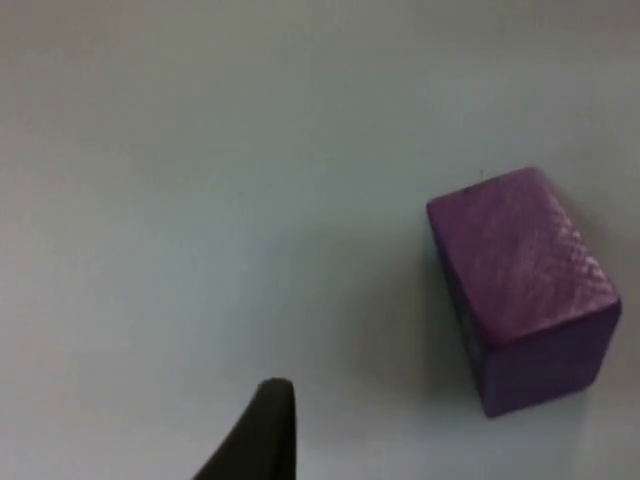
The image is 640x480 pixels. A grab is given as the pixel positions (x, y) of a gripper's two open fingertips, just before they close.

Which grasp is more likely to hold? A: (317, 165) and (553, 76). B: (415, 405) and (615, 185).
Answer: B

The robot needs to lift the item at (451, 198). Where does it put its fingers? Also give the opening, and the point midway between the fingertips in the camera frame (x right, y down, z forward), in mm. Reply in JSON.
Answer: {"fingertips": [[405, 330], [610, 272]], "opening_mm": 52, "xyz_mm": [46, 11, 150]}

